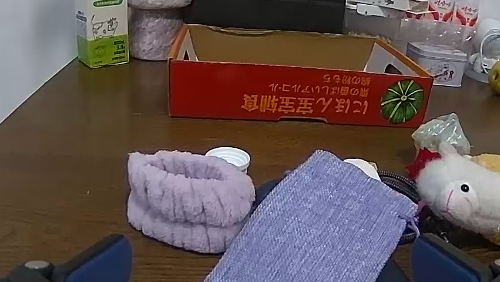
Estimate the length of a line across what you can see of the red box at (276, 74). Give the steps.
Physical size ≈ 32.2 cm
Opposite edges: (169, 70), (432, 82)
Size in the image = √((432 - 169)² + (82 - 70)²) = 263 px
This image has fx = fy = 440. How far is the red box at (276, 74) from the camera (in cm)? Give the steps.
Depth = focal length · physical size / size in the image = 440 · 32.2 / 263 = 53.9 cm
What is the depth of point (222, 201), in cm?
28.1
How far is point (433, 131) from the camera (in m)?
0.421
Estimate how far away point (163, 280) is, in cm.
26.9
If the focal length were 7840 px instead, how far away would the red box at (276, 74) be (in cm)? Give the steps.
Depth = focal length · physical size / size in the image = 7840 · 32.2 / 263 = 959.9 cm
